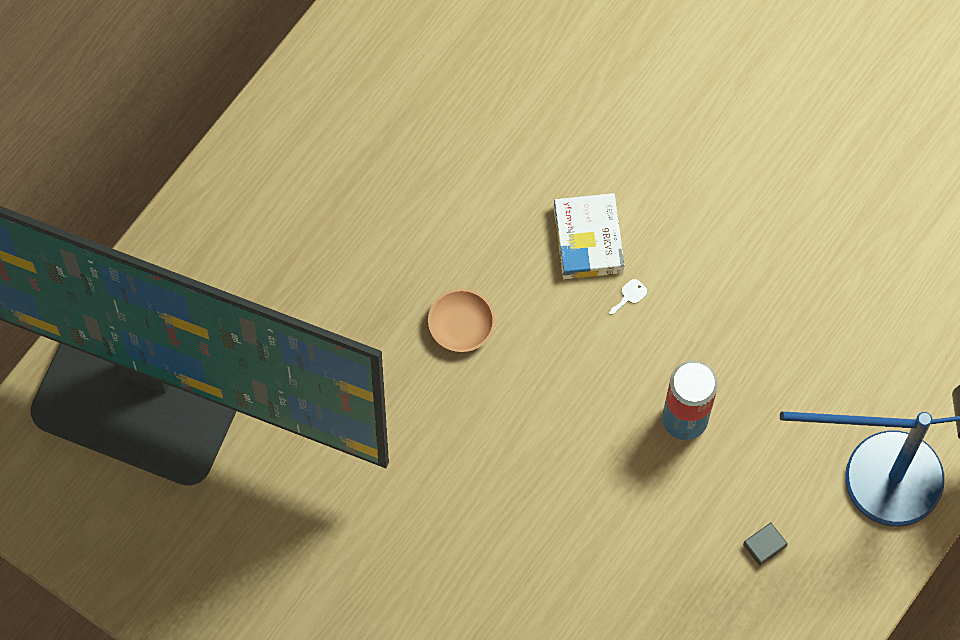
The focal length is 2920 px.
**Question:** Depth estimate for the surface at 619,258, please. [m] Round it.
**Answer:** 3.4

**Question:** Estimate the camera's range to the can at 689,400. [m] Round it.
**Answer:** 3.2

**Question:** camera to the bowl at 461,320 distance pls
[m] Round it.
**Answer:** 3.4

